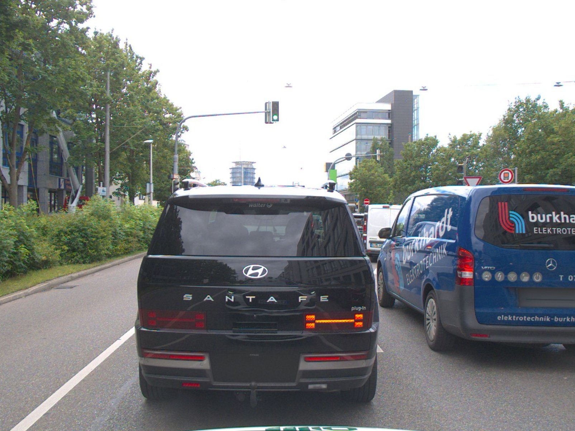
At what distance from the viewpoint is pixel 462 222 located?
611cm

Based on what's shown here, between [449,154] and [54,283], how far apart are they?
5031 cm

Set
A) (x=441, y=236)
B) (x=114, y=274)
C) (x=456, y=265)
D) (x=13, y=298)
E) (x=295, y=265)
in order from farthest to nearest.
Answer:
(x=114, y=274) → (x=13, y=298) → (x=441, y=236) → (x=456, y=265) → (x=295, y=265)

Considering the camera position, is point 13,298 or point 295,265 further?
point 13,298

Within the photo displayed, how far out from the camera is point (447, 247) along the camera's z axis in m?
6.42

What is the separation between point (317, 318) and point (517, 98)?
213 feet

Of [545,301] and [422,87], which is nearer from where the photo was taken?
[545,301]

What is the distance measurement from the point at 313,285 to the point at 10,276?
11.2 m

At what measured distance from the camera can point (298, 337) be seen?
3849 mm

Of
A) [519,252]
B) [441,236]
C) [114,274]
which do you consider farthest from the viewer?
[114,274]

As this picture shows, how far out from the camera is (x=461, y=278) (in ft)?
20.0

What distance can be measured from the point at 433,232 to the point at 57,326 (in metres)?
5.26

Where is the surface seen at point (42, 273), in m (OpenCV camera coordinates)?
(-5.87, 1.32, 13.85)

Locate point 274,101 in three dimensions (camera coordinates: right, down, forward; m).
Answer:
(-0.61, -5.01, 26.75)

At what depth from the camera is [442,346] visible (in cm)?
644

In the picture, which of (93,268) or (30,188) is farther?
(30,188)

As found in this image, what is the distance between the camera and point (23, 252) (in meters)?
12.5

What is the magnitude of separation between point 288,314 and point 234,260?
19.5 inches

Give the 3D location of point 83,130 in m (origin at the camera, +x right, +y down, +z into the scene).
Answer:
(-13.41, -5.35, 37.91)

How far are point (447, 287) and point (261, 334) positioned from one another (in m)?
3.07

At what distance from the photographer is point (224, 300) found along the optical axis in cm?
367

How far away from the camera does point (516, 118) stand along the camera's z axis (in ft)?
211

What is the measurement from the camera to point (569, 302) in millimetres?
5800
